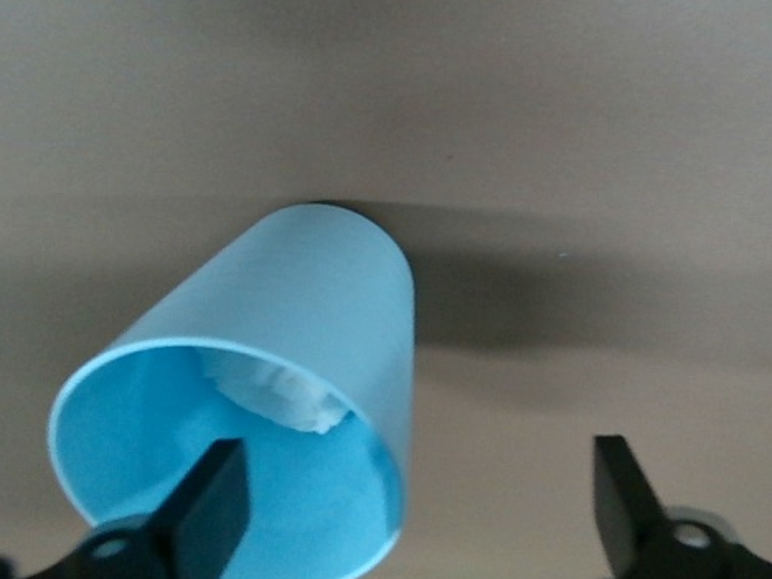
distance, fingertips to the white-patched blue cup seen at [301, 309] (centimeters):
5.4
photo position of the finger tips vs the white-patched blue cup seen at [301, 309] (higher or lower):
lower
